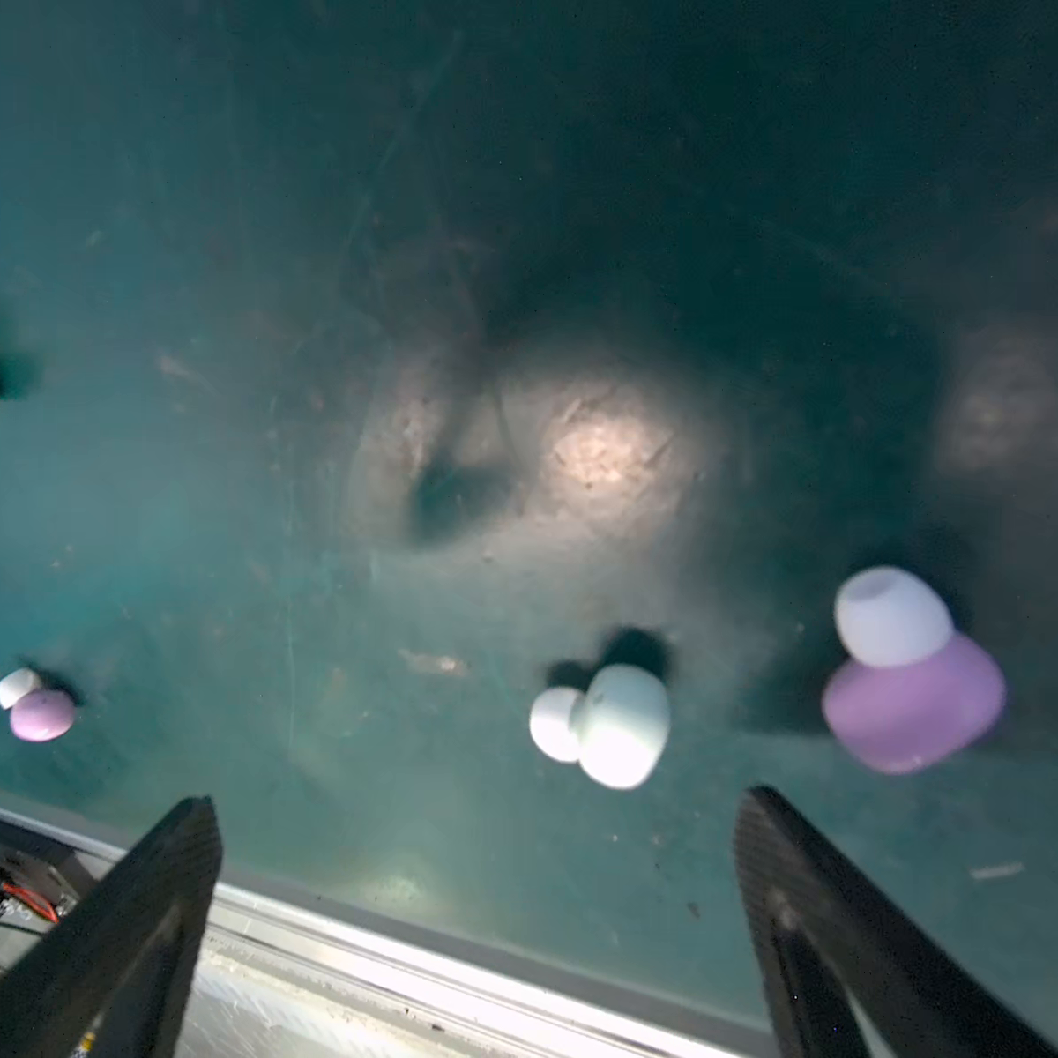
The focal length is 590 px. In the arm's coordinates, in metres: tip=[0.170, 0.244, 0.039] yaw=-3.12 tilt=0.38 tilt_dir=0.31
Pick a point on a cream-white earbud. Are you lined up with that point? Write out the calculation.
Cream-white earbud: at (603, 724)
Going straight down, the gripper lands at: (514, 679)
Gap right in the image ≈ 0.019 m
Gap up in the image ≈ 0.011 m (as if seen from straight overhead; perspective puts the point's pixel below the landing spot)
Image right, in the arm's axes = (cos(yaw), sin(yaw)) = (cos(-3.12), sin(-3.12)) = (-1.000, -0.022)
Image up, in the arm's axes = (-sin(yaw), cos(yaw)) = (0.022, -1.000)
Move = gap right · image right + gap up · image up = 0.019 · (-1.000, -0.022) + 0.011 · (0.022, -1.000) = (-0.019, -0.011) m
New position = tip + move = (0.170, 0.244) + (-0.019, -0.011) = (0.151, 0.233) m
Distance to move = √((-0.019)² + (-0.011)²) = 0.022 m
Lined up (within 0.02 m)? 0.022 ≥ 0.02, so no
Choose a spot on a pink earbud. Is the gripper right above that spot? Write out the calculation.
Pink earbud: at (905, 686)
Going straight down, the gripper lands at: (514, 679)
Gap right in the image ≈ 0.054 m
Gap up in the image ≈ 0.034 m
Image right, in the arm's axes = (cos(yaw), sin(yaw)) = (cos(-3.12), sin(-3.12)) = (-1.000, -0.022)
Image up, in the arm's axes = (-sin(yaw), cos(yaw)) = (0.022, -1.000)
Move = gap right · image right + gap up · image up = 0.054 · (-1.000, -0.022) + 0.034 · (0.022, -1.000) = (-0.053, -0.035) m
New position = tip + move = (0.170, 0.244) + (-0.053, -0.035) = (0.117, 0.209) m
Distance to move = √((-0.053)² + (-0.035)²) = 0.064 m
Lined up (within 0.02 m)? 0.064 ≥ 0.02, so no
